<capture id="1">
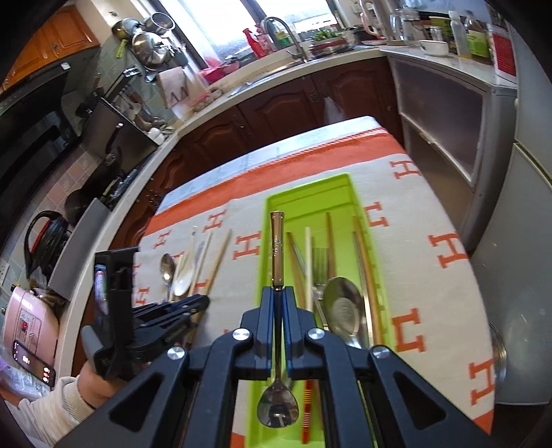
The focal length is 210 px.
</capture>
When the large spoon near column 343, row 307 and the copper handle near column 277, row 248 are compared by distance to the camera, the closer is the copper handle.
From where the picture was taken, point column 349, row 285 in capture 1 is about 7.6 in away.
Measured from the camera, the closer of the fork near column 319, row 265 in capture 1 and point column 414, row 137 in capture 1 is the fork near column 319, row 265 in capture 1.
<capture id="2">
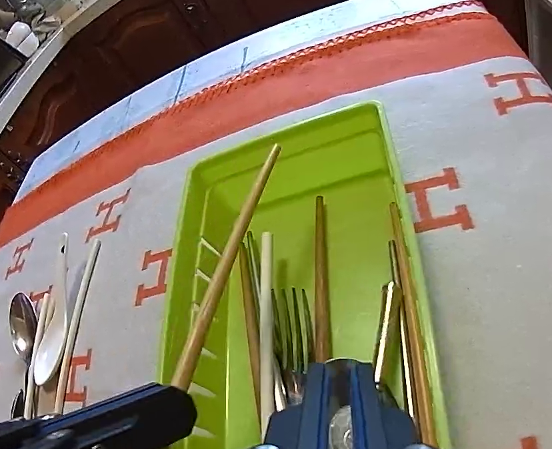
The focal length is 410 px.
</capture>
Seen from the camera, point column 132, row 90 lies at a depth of 41.2 in.
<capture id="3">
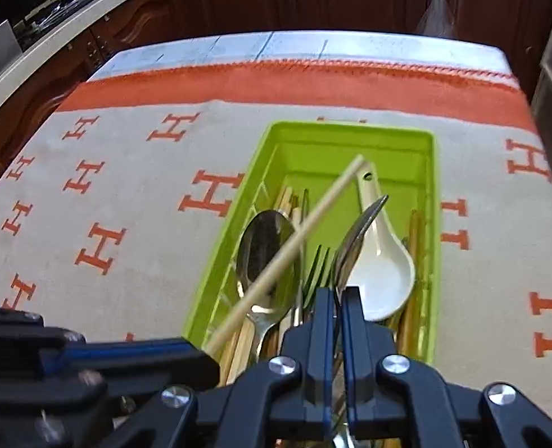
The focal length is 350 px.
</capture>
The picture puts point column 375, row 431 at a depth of 2.6 in.
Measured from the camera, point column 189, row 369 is 4.4 in away.
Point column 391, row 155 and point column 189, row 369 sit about 7.5 in from each other.
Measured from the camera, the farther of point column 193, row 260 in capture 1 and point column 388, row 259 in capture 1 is point column 193, row 260 in capture 1.
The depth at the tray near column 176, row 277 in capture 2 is 7.8 in.
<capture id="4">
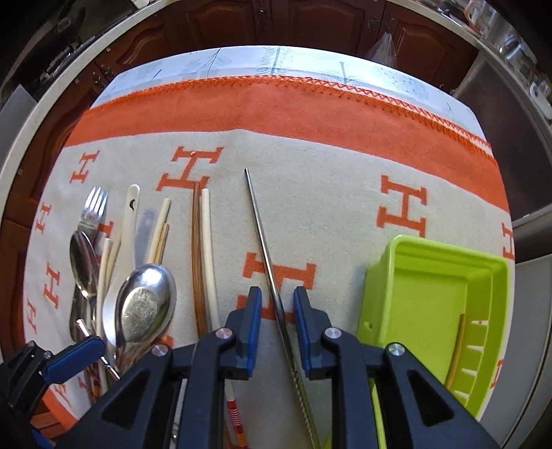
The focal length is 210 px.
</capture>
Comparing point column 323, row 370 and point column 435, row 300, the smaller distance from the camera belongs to point column 323, row 370.
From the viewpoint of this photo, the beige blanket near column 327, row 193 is 5.7 in away.
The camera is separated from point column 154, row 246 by 5.4 in.
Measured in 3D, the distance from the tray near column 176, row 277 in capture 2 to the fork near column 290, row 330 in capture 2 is 2.4 in.
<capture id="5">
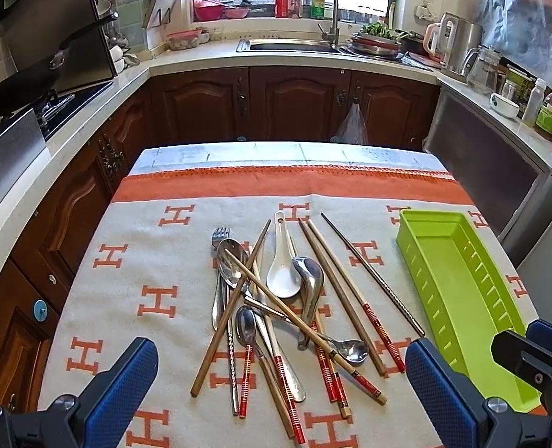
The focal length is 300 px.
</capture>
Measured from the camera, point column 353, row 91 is 39.2 in away.
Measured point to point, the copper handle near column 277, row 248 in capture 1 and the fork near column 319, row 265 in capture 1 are 5.0 in apart.
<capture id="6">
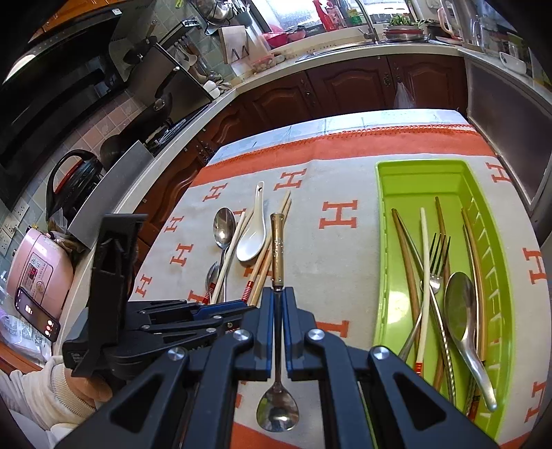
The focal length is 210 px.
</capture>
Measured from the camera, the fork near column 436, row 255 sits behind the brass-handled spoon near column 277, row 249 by 1.6 in.
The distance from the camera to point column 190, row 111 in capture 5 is 39.3 in.
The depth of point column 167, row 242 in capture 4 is 5.5 in.
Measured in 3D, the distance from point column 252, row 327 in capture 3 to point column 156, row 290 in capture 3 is 3.3 in.
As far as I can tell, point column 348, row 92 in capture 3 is 12.8 in from the camera.
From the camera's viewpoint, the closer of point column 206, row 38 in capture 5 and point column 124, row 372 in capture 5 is point column 124, row 372 in capture 5.
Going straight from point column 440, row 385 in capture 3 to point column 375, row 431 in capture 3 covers 0.7 in.
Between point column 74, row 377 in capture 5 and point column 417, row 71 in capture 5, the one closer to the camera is point column 74, row 377 in capture 5.
